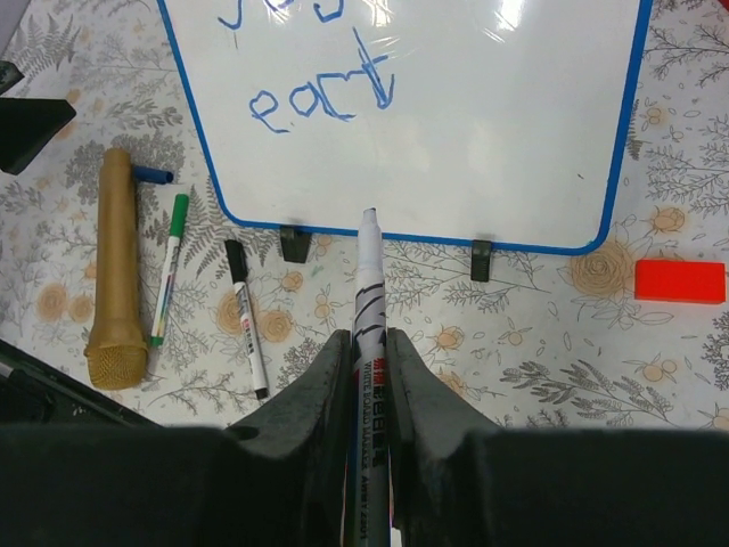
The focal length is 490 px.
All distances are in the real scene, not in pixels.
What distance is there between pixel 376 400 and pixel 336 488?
0.032 m

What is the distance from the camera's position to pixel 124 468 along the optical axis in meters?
0.033

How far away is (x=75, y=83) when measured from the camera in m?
0.568

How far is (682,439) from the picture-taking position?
33 millimetres

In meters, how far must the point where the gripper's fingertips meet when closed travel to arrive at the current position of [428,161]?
0.209

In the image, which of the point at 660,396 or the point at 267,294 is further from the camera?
the point at 267,294

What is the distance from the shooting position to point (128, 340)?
1.358 feet

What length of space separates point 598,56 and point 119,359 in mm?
404

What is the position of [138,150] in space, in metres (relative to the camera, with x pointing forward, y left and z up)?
(0.510, 0.233, 0.126)

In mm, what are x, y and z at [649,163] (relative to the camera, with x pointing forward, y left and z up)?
(351, -206, 79)

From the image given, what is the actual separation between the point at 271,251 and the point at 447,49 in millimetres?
223

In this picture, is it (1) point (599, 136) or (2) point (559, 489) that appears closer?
(2) point (559, 489)

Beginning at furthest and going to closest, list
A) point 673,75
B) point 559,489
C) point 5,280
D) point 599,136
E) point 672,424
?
point 5,280
point 673,75
point 672,424
point 599,136
point 559,489

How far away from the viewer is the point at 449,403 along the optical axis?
0.089m

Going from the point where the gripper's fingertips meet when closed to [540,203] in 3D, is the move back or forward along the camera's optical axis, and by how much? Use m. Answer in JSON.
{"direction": "forward", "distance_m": 0.170}

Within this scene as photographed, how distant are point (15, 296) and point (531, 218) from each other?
1.686 feet

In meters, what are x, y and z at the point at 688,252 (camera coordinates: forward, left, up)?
(0.329, -0.220, 0.014)

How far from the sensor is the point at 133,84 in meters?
0.537

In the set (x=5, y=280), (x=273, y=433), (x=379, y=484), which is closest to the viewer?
(x=273, y=433)

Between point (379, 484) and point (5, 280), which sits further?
point (5, 280)

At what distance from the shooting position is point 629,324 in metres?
0.329

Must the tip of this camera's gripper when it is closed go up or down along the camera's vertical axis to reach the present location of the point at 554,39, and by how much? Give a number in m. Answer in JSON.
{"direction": "up", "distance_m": 0.146}

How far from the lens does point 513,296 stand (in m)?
0.358

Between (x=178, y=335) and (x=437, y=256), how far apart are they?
0.239 m

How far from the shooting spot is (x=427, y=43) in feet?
0.945

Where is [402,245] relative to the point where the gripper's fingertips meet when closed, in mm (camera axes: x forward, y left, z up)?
(245, -29, 42)

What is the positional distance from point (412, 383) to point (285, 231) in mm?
309
